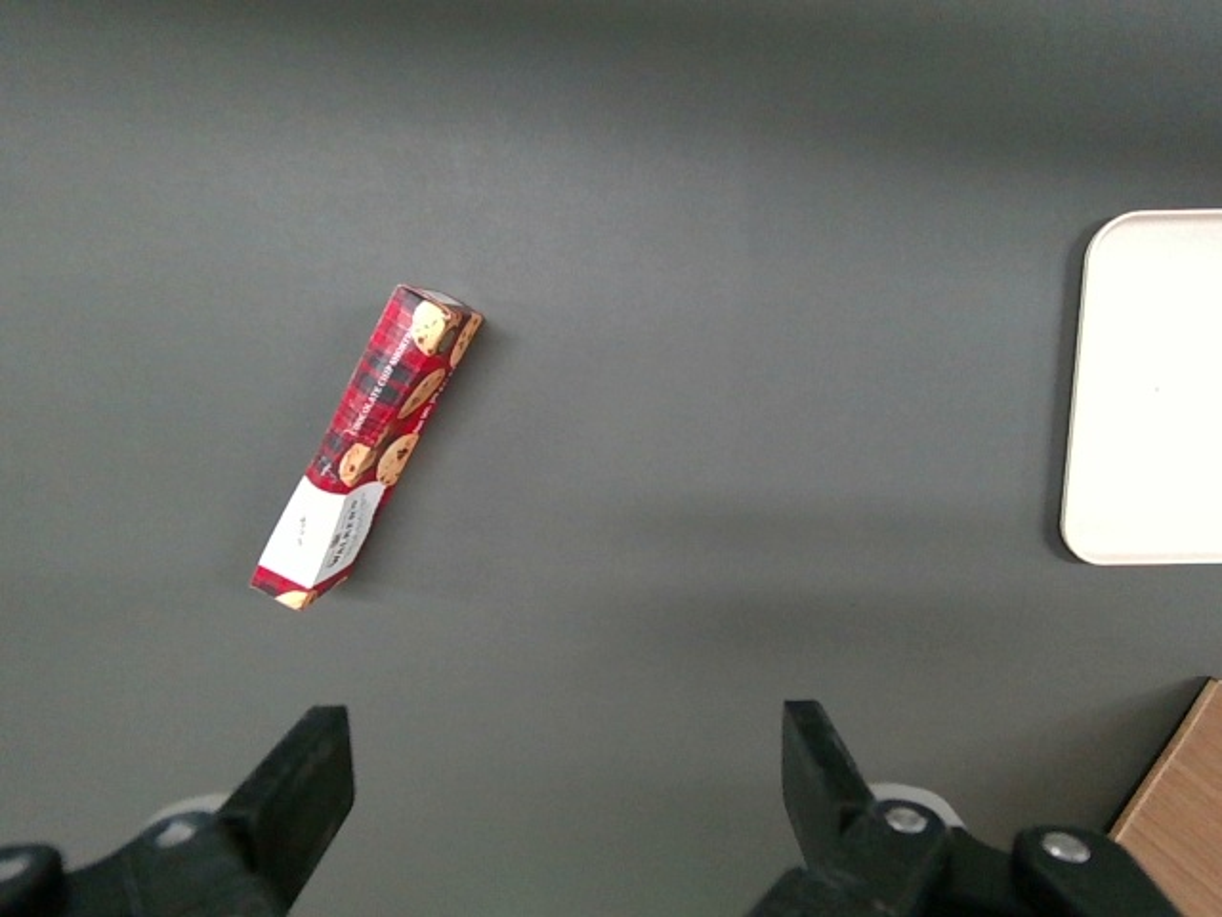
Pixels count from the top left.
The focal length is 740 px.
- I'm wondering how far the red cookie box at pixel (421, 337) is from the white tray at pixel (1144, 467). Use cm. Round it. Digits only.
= 54
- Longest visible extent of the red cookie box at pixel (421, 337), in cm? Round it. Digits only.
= 23
